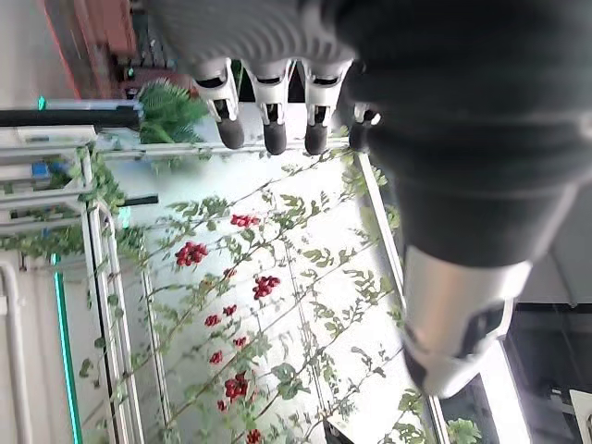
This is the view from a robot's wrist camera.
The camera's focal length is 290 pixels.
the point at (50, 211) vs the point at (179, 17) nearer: point at (179, 17)
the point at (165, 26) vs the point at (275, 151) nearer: point at (165, 26)
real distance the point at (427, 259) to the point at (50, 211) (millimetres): 1076
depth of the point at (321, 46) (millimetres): 77
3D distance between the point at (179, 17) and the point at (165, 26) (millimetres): 6
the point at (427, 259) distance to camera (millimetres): 76
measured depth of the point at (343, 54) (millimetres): 77
